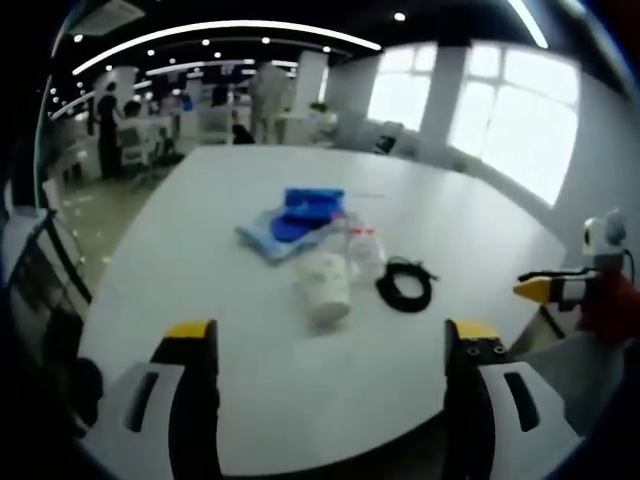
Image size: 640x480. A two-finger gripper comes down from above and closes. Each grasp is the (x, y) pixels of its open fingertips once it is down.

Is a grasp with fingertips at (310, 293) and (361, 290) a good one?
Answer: No

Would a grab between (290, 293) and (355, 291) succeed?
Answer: Yes

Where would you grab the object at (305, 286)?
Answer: [[292, 288], [353, 288]]

